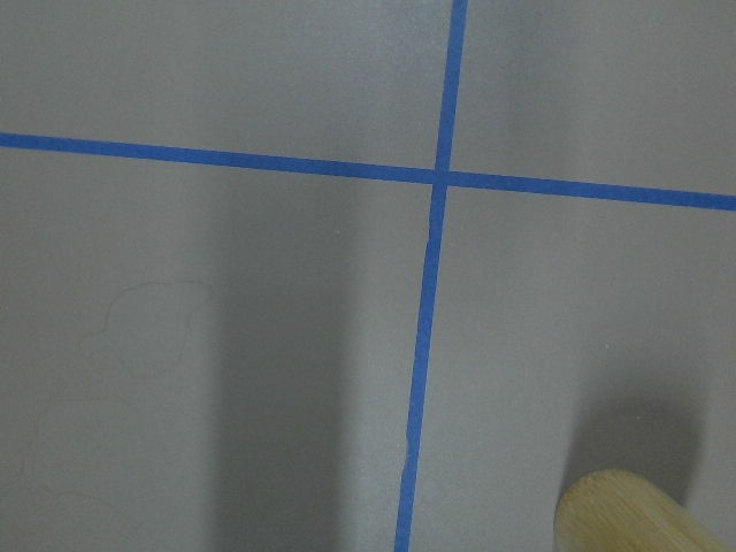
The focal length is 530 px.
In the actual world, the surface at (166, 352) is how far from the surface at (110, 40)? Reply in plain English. ~9.0 inches
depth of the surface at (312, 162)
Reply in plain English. The camera is 14.7 inches from the surface at (312, 162).
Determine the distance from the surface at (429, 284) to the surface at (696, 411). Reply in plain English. Approximately 7.8 inches.
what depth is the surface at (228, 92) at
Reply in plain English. I'd say 14.8 inches.
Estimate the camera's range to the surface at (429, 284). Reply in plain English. Around 14.5 inches.
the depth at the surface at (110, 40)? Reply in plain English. Its depth is about 15.0 inches.
